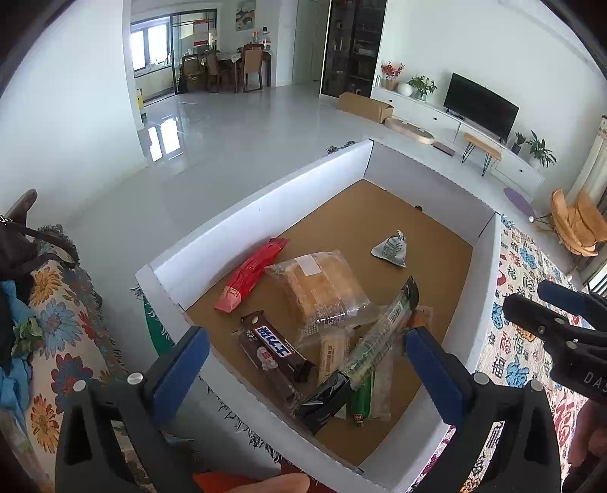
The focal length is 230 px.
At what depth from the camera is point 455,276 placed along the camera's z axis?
0.343 metres

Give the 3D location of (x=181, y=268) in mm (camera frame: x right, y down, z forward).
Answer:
(-136, 8, 227)

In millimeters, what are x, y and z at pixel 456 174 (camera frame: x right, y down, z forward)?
(1395, -809, 1757)

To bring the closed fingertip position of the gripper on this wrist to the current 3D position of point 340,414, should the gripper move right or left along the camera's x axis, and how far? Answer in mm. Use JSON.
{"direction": "right", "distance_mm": 35}

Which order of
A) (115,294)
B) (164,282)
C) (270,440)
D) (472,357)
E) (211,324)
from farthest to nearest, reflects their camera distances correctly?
(115,294) → (211,324) → (164,282) → (472,357) → (270,440)

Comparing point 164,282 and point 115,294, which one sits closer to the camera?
point 164,282

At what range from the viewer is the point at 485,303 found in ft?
0.654

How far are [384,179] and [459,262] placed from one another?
0.230 metres

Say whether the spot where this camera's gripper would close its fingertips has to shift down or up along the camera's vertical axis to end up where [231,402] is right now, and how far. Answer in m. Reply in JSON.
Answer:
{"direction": "down", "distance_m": 0.062}

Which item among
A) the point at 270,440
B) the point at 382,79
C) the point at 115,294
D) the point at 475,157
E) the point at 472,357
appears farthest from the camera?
the point at 382,79

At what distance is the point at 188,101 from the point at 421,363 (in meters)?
4.271

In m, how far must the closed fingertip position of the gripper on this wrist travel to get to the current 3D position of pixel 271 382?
0.135

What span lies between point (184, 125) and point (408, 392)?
2877 millimetres

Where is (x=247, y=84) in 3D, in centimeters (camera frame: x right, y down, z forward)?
(-96.4, -285.6, 290.4)

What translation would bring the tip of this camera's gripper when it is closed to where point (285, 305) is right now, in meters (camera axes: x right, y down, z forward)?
(-0.027, 0.020, 0.157)

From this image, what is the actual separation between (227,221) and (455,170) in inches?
91.28

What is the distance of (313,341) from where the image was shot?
23.4 cm

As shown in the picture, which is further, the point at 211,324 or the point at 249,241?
the point at 249,241

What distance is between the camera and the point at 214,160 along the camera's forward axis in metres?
1.531

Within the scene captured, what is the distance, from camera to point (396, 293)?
31.3cm

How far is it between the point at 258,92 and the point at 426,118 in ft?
8.449

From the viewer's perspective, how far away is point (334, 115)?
2328 millimetres

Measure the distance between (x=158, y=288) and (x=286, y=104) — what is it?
3.121 meters

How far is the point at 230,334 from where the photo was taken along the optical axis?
0.802ft

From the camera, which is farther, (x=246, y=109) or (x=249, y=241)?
(x=246, y=109)

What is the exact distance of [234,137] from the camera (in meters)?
1.817

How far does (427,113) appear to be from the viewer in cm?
206.0
